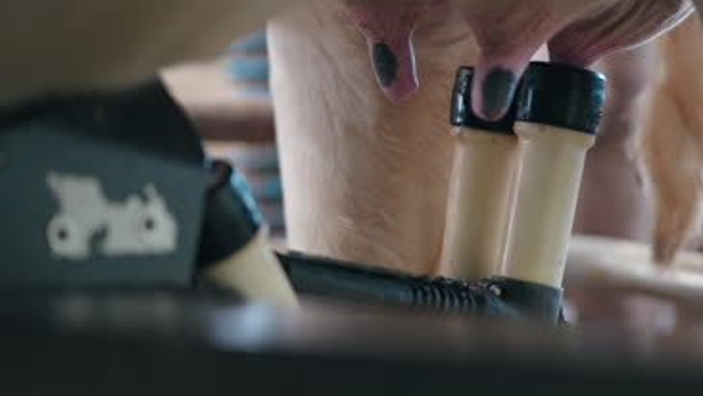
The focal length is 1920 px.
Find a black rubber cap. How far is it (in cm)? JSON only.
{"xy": [561, 97], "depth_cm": 145.3}
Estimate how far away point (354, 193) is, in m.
1.741
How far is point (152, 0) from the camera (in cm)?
94.8
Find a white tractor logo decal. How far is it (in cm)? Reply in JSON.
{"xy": [106, 220], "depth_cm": 98.6}
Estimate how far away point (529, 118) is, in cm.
145.6
